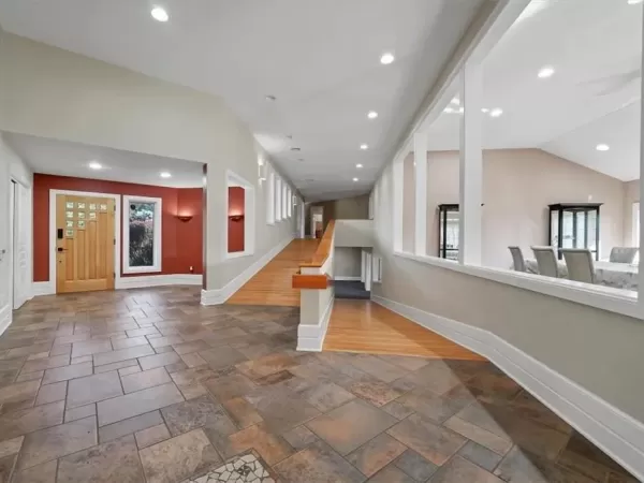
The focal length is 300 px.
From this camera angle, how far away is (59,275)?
5.47 metres

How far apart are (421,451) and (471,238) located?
90.1 inches

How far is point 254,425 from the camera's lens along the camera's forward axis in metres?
1.73

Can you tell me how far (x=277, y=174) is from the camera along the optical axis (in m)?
8.73

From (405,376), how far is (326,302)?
1714 mm

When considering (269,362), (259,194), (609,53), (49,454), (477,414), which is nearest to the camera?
(49,454)

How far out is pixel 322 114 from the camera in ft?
17.0

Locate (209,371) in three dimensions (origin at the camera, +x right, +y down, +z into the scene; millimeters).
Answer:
(-943, 1082, 2405)

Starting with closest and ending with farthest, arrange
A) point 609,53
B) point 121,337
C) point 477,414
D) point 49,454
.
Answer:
1. point 49,454
2. point 477,414
3. point 121,337
4. point 609,53

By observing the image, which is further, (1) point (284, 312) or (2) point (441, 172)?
(2) point (441, 172)

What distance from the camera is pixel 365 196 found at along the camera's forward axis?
17.6 m

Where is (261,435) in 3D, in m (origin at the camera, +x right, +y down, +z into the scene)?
(-0.35, 1.09, 1.65)

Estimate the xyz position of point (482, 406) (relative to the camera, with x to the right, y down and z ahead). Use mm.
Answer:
(1059, 1105, 2096)

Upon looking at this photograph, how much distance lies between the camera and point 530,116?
19.2ft

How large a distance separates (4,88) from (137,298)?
11.4 feet

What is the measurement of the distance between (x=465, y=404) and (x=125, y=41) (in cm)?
481

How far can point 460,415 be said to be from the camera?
77.1 inches

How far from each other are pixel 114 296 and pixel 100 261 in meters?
1.16

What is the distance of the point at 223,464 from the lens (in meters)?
1.41

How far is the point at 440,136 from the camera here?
662 centimetres

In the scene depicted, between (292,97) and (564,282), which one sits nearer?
(564,282)

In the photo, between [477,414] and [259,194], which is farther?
[259,194]

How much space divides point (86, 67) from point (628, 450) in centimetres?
585
